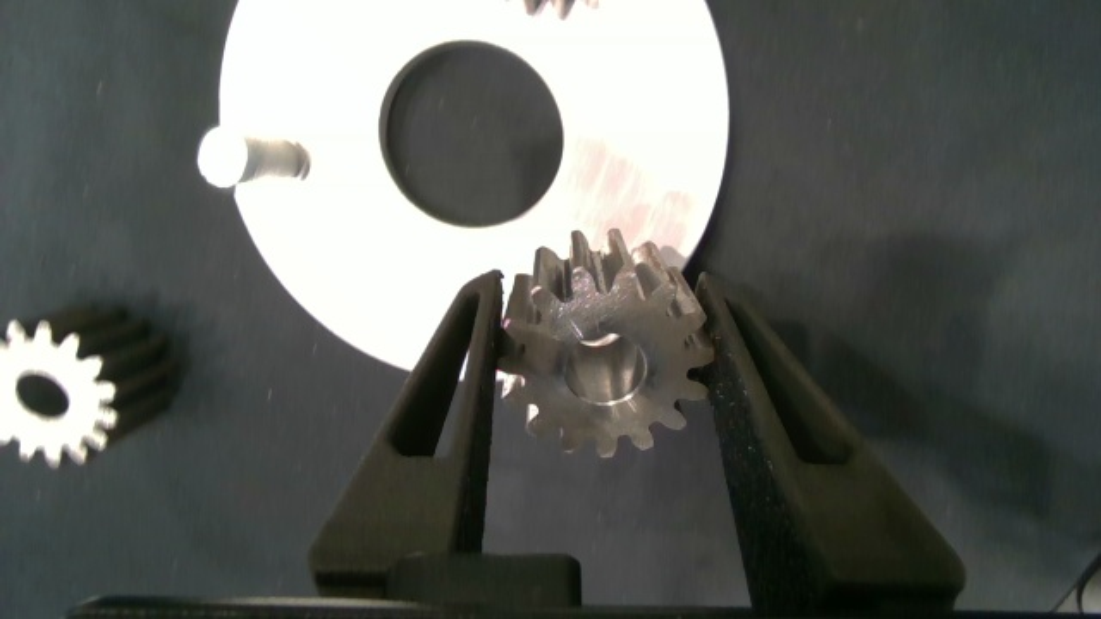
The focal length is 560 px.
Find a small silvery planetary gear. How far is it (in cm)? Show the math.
Pixel: (602, 386)
Edges: (599, 454), (617, 231)
Apparent size = sqrt((617 - 599)^2 + (454 - 231)^2) = 224 px
Physical size ≈ 4.7 cm
Depth = focal length * physical size / apparent size = 560 * 4.7 / 224 = 11.8 cm
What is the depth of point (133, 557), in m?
0.192
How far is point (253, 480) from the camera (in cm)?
18.4
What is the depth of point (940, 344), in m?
0.167
